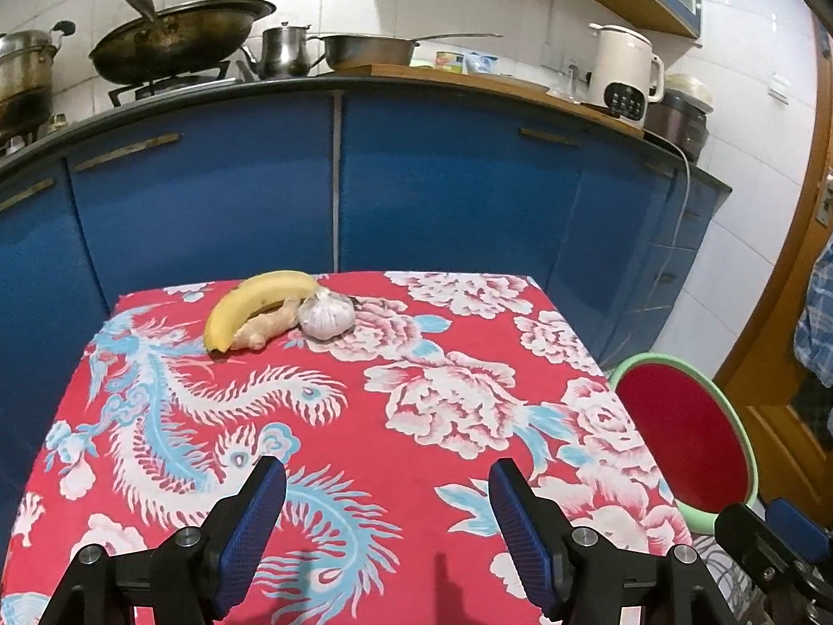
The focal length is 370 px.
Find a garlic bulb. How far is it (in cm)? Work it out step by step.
Pixel: (327, 312)
Opposite edges: (300, 305), (352, 325)
Span in pixels = √((352 - 300)² + (325 - 305)²) = 56 px
True span ≈ 5.4 cm
Distance from the camera = focal length · true span / span in pixels = 370 · 5.4 / 56 = 35.7 cm
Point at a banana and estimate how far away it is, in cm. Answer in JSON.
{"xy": [265, 291], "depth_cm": 36.3}
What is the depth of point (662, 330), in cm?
114.1
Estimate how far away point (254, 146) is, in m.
0.390
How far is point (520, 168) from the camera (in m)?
0.534
